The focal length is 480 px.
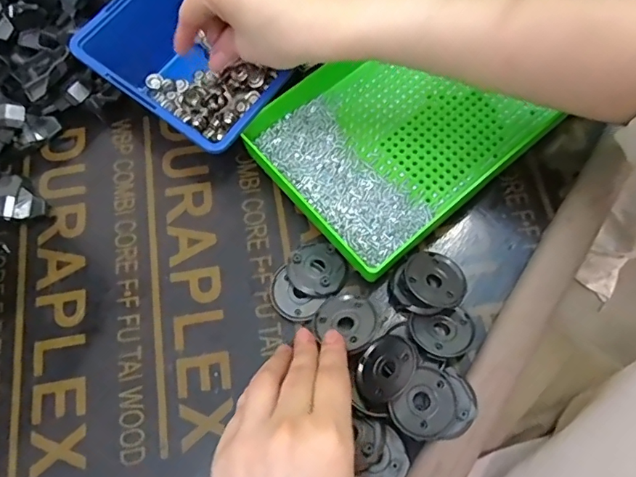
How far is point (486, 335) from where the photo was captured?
329 mm

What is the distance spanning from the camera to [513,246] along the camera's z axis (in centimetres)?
34.8

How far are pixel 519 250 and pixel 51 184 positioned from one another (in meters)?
0.362

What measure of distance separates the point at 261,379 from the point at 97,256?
0.179 meters

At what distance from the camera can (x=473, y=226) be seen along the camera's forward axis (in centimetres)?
35.1

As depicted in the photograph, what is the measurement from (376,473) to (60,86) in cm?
37.4

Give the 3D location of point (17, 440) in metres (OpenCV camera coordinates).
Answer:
(-0.198, 0.133, 0.319)

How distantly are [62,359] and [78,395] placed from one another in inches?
1.14

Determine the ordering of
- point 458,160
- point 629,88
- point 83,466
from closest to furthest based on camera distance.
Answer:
point 629,88, point 83,466, point 458,160

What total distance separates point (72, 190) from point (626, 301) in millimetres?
1064

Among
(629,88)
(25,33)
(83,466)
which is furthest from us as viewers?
(25,33)

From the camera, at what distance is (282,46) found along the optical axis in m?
0.298

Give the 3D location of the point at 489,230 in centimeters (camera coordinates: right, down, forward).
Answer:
(12.5, -0.6, 35.2)

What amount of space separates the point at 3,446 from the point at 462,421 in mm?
298

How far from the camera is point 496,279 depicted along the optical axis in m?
0.342

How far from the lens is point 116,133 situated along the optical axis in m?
0.400

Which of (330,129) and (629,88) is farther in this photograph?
(330,129)

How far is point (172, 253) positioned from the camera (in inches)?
14.22

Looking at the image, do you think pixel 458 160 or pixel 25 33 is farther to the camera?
pixel 25 33

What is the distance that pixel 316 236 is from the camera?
351 mm

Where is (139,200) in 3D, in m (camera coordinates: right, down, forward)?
(-0.138, -0.030, 0.376)

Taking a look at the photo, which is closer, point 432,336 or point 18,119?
point 432,336

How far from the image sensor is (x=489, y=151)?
0.362 meters
